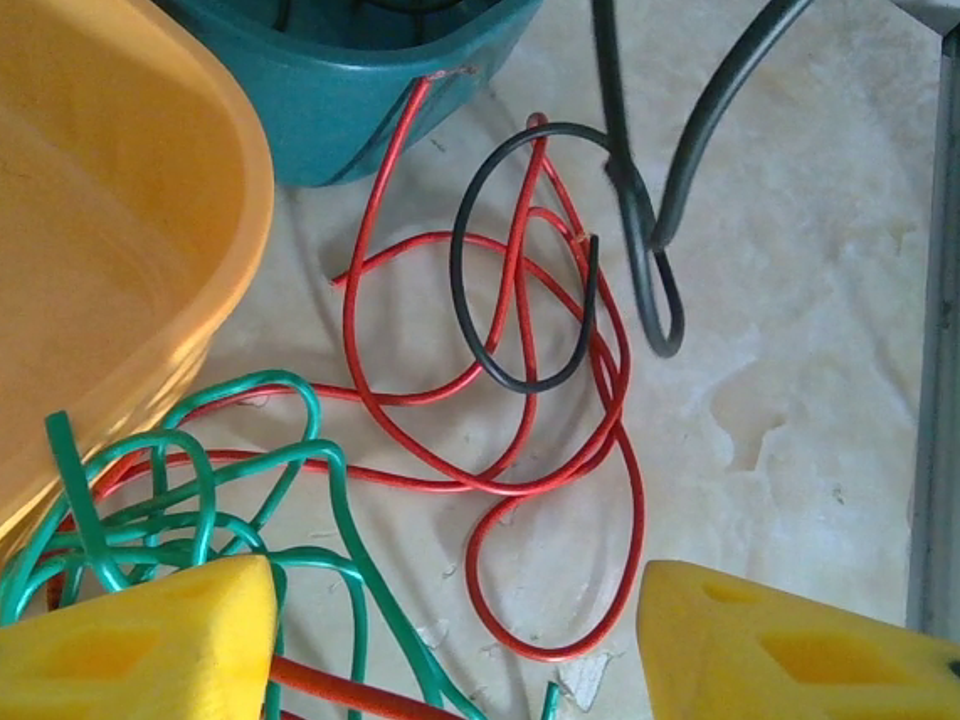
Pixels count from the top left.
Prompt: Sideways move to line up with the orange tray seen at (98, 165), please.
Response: Left by 99mm

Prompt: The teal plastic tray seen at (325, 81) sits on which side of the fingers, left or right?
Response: Left

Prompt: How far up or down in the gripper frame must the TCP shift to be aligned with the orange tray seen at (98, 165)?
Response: Up by 39mm

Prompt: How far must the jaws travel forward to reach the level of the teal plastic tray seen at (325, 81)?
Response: 96mm

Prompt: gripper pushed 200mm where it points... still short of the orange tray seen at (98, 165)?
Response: No

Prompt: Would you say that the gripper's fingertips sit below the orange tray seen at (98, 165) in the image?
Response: Yes

